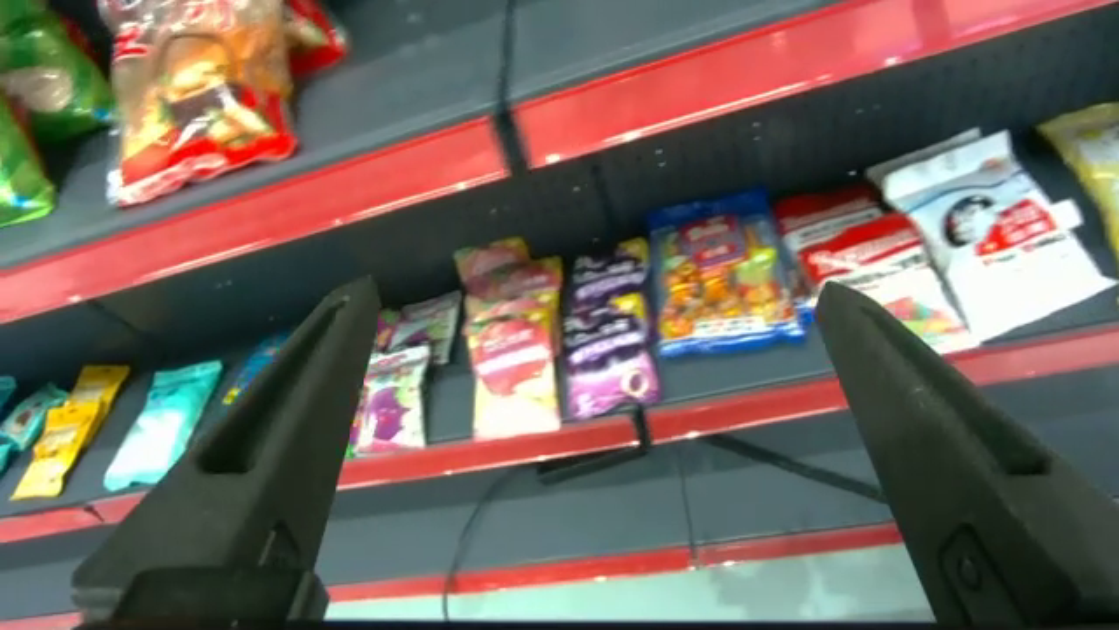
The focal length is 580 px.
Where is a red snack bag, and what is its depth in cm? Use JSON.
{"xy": [200, 51], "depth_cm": 40.3}
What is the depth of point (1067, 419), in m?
0.873
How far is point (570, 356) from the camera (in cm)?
71.5
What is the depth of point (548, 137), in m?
0.356
